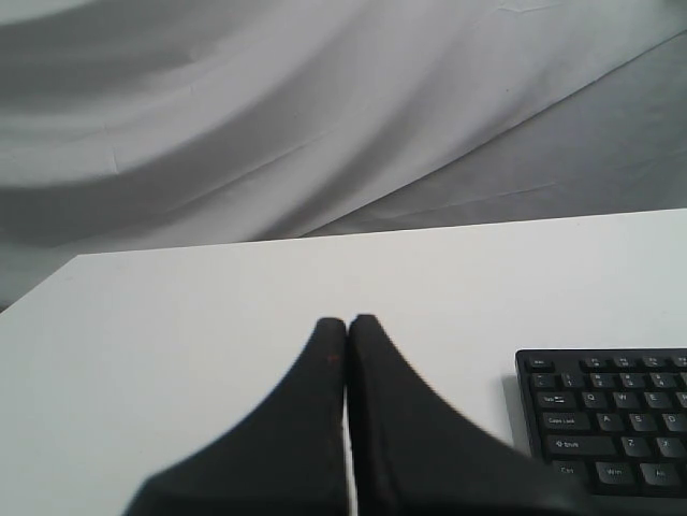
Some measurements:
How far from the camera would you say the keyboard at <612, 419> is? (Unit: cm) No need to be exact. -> around 33cm
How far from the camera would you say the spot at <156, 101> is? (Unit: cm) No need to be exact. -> around 102cm
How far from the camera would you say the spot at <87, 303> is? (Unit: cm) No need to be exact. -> around 60cm
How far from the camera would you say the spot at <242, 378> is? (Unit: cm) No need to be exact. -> around 45cm
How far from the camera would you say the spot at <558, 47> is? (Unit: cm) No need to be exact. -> around 98cm
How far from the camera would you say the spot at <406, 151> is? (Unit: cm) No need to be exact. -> around 109cm
